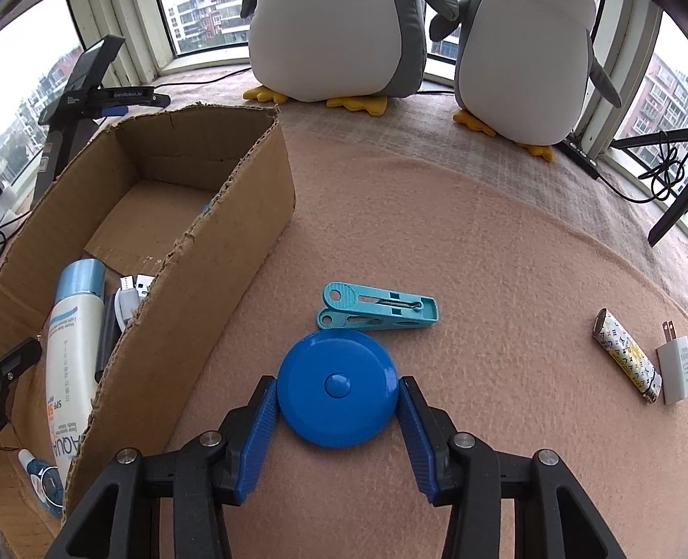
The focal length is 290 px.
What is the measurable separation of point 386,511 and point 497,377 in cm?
8.1

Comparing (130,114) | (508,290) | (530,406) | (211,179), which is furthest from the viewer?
(130,114)

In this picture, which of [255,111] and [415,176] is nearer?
[255,111]

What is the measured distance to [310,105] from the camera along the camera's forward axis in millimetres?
251

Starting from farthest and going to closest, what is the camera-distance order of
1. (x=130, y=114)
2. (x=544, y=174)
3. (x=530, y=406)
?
(x=130, y=114) > (x=544, y=174) > (x=530, y=406)

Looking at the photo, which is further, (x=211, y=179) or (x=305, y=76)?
(x=305, y=76)

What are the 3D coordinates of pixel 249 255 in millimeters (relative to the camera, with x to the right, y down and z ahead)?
(-43, -12, 131)

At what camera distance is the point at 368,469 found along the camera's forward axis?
10.6 cm

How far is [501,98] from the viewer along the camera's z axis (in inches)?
7.50

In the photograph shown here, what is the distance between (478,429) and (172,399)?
0.447 feet

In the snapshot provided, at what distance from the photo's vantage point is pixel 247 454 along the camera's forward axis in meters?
0.069

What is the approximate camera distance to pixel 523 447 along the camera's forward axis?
106mm

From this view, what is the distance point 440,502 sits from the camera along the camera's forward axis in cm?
5.8

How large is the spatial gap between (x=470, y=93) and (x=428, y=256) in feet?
0.580

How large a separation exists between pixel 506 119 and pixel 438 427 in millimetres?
254

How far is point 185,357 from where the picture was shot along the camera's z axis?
0.103 m

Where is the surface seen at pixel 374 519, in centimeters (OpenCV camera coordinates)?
(1.4, 10.1, 9.4)

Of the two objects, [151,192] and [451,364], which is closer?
[451,364]

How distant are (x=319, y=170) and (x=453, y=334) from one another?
136 mm

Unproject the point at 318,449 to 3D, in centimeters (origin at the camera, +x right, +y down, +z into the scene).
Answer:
(-1.0, 7.2, 11.1)

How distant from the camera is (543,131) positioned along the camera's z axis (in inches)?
7.64

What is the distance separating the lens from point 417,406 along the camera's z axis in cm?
9.3

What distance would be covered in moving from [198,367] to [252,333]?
32mm
